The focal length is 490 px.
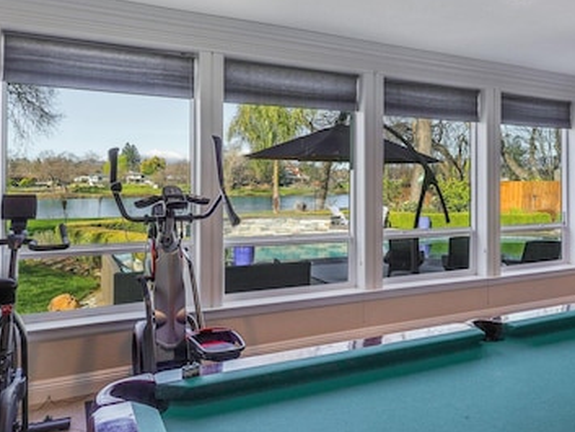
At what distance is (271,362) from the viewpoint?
147cm

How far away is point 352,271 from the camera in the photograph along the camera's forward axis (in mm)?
3913

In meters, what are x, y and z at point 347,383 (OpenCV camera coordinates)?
(0.18, 0.48, 1.42)

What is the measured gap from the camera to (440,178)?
4.26m

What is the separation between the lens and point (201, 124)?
10.8 ft

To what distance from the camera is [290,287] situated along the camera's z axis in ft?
12.1

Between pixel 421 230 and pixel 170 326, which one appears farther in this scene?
pixel 421 230

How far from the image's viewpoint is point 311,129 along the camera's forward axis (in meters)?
3.76

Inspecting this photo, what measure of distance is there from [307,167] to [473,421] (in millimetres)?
2735

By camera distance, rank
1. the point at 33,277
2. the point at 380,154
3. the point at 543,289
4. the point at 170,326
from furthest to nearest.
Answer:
the point at 543,289, the point at 380,154, the point at 33,277, the point at 170,326

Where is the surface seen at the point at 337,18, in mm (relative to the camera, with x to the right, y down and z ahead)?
(343, -1320, 3150)

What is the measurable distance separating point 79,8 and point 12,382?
2.03 m

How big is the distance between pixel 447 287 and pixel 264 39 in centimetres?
252

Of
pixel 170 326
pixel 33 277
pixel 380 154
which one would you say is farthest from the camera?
pixel 380 154

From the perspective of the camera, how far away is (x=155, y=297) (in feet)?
8.72

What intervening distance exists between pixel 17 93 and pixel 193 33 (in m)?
1.11

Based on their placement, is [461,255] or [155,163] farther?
[461,255]

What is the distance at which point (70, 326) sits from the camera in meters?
3.02

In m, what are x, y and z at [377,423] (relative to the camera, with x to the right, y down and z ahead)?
(0.22, 0.49, 1.19)

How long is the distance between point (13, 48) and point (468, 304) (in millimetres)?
3866

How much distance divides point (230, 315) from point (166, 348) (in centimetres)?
80

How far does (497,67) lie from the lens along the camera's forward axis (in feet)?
13.8
